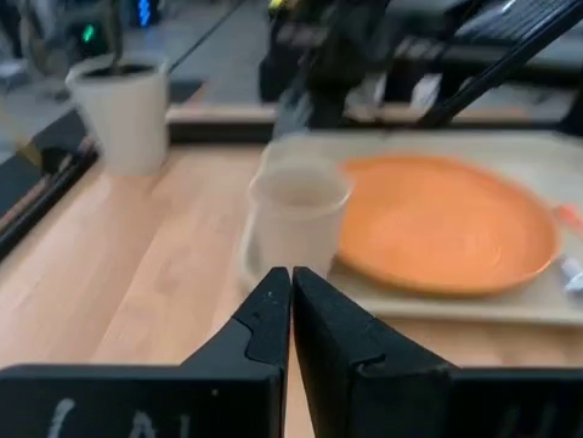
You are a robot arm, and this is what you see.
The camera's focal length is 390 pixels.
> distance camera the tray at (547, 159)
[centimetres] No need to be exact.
54 centimetres
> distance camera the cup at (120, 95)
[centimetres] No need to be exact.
50 centimetres
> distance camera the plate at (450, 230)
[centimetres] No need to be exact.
43 centimetres
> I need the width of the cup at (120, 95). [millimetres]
111 millimetres
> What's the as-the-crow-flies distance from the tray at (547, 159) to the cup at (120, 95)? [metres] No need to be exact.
0.58 metres
